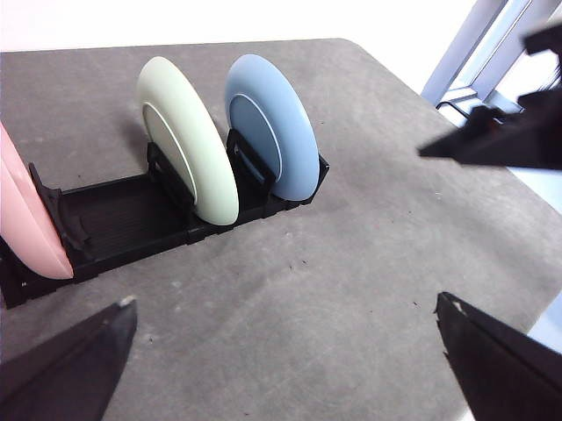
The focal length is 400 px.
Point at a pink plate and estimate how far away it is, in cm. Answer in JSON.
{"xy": [28, 231], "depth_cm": 29.4}
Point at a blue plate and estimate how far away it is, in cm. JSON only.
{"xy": [266, 111], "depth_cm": 44.6}
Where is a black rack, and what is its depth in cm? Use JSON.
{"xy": [111, 224], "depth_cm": 47.6}
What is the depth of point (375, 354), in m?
0.478
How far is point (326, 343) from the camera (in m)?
0.465
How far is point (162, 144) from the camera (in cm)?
45.2
